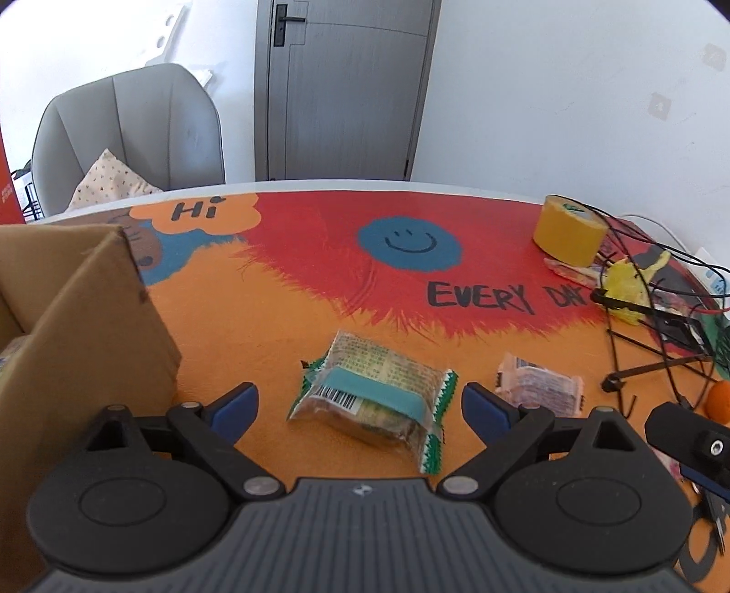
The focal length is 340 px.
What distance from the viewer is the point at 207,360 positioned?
0.594 ft

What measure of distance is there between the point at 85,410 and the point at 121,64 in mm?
1813

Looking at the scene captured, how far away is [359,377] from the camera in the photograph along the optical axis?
16.0cm

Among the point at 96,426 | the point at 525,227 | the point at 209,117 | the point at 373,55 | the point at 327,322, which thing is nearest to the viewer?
the point at 96,426

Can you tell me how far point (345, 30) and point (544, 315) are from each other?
1.616 metres

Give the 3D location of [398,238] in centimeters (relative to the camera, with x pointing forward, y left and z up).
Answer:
(29.4, -3.2, 6.0)

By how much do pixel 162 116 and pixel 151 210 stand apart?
49.3cm

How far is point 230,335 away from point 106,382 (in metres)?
0.110

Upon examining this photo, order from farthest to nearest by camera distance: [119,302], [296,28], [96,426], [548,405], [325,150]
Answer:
1. [325,150]
2. [296,28]
3. [548,405]
4. [119,302]
5. [96,426]

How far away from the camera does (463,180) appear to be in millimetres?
1240

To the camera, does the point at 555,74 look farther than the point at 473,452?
Yes

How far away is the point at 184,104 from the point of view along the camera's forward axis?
0.589 meters

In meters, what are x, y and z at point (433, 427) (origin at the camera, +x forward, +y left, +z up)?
(0.154, -0.035, -0.058)

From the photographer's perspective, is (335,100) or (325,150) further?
(325,150)

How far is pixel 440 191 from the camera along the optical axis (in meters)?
0.388

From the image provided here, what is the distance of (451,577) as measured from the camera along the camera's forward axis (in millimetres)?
37

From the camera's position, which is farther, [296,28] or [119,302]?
[296,28]

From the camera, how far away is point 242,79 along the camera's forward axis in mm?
1271

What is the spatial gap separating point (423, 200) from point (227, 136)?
1502 millimetres

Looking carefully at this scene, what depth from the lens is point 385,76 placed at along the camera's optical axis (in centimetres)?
139.5

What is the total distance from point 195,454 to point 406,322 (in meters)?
0.168

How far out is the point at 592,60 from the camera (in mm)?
500

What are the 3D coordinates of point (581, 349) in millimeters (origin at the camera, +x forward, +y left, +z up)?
(217, -167, -33)
